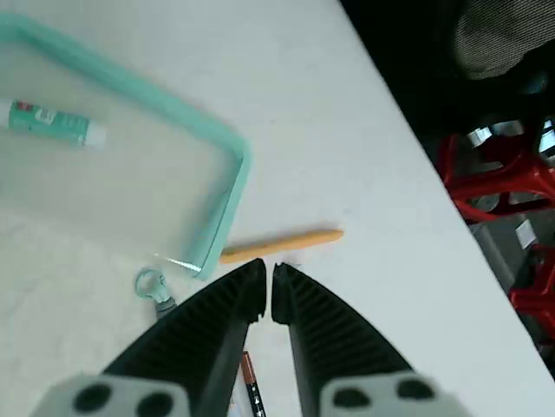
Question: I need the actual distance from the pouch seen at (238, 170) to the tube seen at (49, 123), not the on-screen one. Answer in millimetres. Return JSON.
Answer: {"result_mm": 159}

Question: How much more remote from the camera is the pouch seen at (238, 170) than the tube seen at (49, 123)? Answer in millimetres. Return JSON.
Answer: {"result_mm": 85}

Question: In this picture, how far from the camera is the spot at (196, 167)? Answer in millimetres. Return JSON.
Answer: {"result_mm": 362}

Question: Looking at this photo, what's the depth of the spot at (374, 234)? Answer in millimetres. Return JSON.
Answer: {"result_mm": 475}

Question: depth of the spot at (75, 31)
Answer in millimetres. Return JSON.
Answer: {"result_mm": 311}

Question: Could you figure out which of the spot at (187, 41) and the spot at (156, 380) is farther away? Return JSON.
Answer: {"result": "spot at (187, 41)"}

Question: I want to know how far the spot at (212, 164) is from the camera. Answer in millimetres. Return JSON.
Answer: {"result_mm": 369}

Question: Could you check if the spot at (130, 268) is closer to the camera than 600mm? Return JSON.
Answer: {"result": true}

